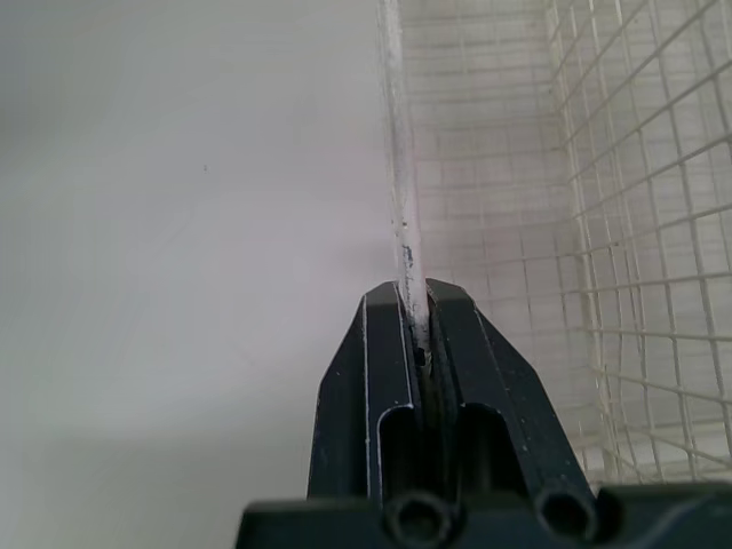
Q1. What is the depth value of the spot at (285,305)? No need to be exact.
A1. From the viewpoint of this photo, the spot at (285,305) is 18 cm away.

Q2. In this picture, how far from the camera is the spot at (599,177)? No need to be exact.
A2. The depth of the spot at (599,177) is 18 cm.

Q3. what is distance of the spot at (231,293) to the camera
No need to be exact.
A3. From the viewpoint of this photo, the spot at (231,293) is 18 cm away.

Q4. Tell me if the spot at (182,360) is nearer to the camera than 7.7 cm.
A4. no

